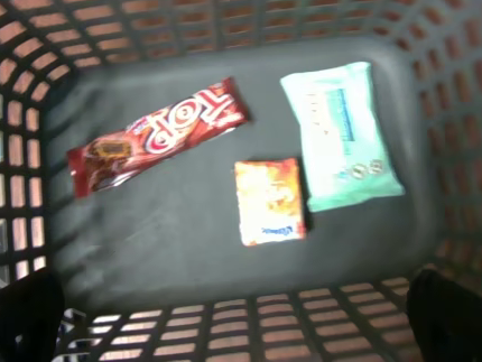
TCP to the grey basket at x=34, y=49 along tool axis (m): 0.238
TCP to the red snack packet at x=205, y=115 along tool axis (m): 0.244
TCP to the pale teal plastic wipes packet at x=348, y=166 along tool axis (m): 0.219
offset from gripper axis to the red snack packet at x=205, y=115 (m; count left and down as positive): [+0.024, +0.038]
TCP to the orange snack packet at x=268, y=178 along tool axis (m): 0.205
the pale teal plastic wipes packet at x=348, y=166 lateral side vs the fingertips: right
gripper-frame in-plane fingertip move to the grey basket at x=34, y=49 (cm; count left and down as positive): [+16.4, -2.3]
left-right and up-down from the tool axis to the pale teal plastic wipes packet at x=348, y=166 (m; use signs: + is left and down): [-0.104, +0.076]
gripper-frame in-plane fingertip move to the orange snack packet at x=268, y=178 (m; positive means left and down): [-0.032, +0.081]
